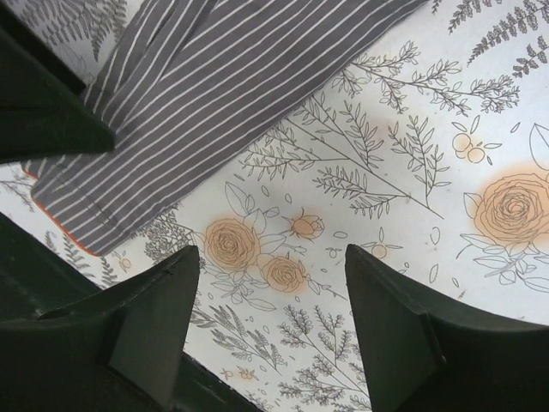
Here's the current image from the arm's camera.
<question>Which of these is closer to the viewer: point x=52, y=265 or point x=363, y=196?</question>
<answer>Point x=363, y=196</answer>
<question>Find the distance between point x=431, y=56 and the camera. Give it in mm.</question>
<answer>170 millimetres</answer>
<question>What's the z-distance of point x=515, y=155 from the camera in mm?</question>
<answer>174 millimetres</answer>
